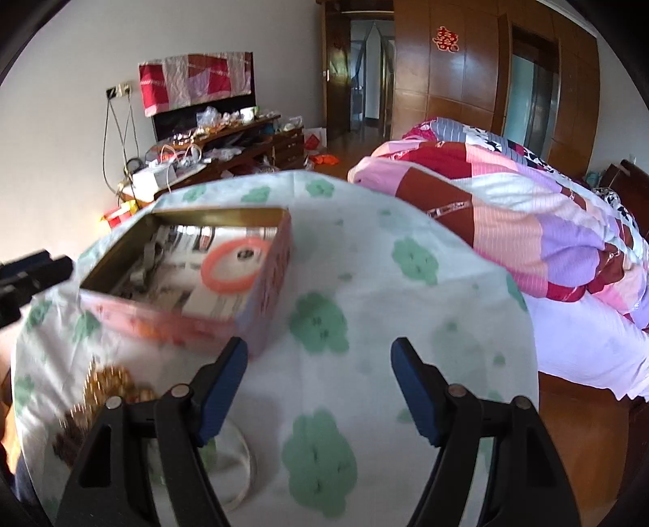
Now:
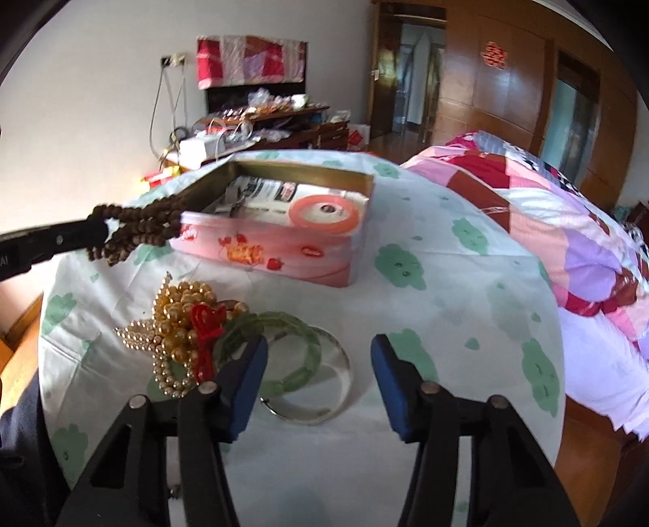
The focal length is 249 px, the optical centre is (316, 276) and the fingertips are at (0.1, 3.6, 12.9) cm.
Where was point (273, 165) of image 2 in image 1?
[189, 211]
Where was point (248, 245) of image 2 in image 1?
[150, 327]
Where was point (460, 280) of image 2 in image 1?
[397, 329]
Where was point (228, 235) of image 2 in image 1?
[132, 317]
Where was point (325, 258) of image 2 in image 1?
[216, 338]
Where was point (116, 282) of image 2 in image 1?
[60, 363]
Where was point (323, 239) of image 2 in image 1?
[210, 321]
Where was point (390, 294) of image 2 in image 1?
[302, 364]
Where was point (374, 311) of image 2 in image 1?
[283, 389]
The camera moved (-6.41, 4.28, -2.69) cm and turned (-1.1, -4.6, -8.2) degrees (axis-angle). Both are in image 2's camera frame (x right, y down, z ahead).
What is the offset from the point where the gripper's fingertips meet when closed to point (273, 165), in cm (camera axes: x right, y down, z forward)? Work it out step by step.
In image 1: (189, 211)
Lens distortion: too large to triangulate
Estimated depth ≈ 29.8 cm
Right of the camera ≈ -5.6 cm
Down from the camera ≈ -14.5 cm
Offset = (right, down, depth) − fingertips = (-5.6, -14.5, 29.8) − (0.1, 3.6, 12.9) = (-5.7, -18.1, 16.9) cm
Between the fingers? no
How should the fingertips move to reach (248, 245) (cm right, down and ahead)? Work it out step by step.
In image 1: (150, 327)
Lens distortion: too large to triangulate
Estimated depth ≈ 19.8 cm
Right of the camera ≈ -5.6 cm
Down from the camera ≈ -2.5 cm
Offset = (right, down, depth) − fingertips = (-5.6, -2.5, 19.8) − (0.1, 3.6, 12.9) = (-5.7, -6.1, 6.9) cm
Between the fingers? no
